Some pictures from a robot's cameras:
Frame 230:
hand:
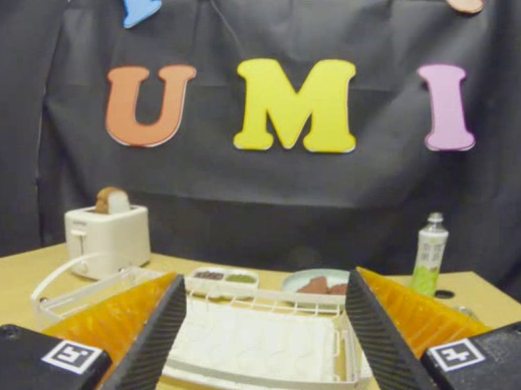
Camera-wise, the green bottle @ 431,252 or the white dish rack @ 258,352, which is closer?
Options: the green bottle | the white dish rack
the white dish rack
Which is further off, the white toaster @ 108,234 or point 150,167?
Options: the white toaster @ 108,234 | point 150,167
point 150,167
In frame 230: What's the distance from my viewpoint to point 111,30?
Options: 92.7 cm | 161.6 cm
92.7 cm
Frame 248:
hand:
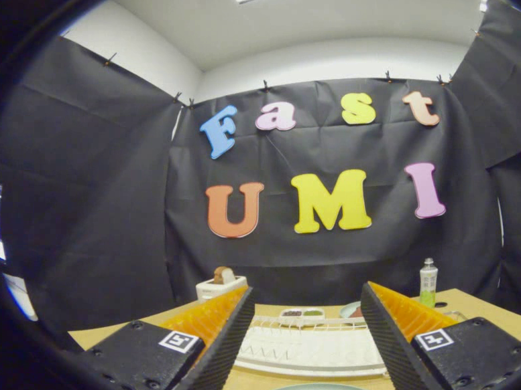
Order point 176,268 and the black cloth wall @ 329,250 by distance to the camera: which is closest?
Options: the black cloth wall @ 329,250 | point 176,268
the black cloth wall @ 329,250
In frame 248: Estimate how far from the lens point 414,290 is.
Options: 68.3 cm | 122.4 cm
68.3 cm
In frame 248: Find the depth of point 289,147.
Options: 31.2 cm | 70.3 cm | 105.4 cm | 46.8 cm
105.4 cm
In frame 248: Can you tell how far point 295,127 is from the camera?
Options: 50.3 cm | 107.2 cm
107.2 cm
